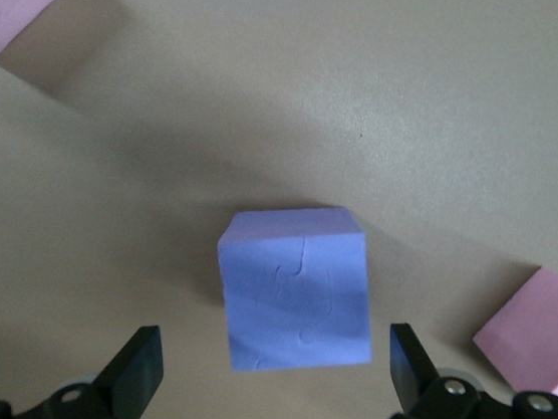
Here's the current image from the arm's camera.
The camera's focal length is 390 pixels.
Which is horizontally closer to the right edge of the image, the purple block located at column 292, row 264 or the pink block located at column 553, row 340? The pink block
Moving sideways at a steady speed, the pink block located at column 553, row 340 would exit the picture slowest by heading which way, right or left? Left
